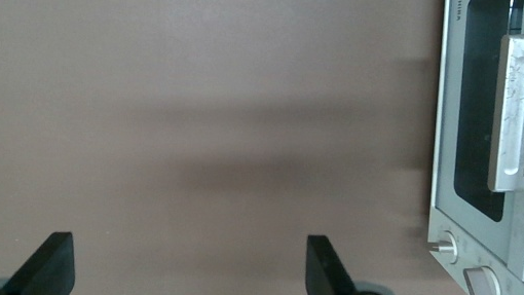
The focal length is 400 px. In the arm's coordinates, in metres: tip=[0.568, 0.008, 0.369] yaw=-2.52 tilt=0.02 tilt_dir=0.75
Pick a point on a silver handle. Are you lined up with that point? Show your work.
Silver handle: pixel (520, 49)
Spot straight below the gripper: (222, 102)
Error right in the image ≈ 0.247 m
Error up in the image ≈ 0.065 m
Image right, in the arm's axes = (cos(yaw), sin(yaw)) = (cos(-2.52), sin(-2.52)) = (-0.813, -0.582)
Image up, in the arm's axes = (-sin(yaw), cos(yaw)) = (0.582, -0.813)
Move = error right * image right + error up * image up = 0.247 * (-0.813, -0.582) + 0.065 * (0.582, -0.813) = (-0.163, -0.197) m
Target = tip + move = (0.568, 0.008) + (-0.163, -0.197) = (0.405, -0.189) m
Distance to move = sqrt((-0.163)^2 + (-0.197)^2) = 0.256 m
Lined up (within 0.02 m)? 0.256 >= 0.02, so no
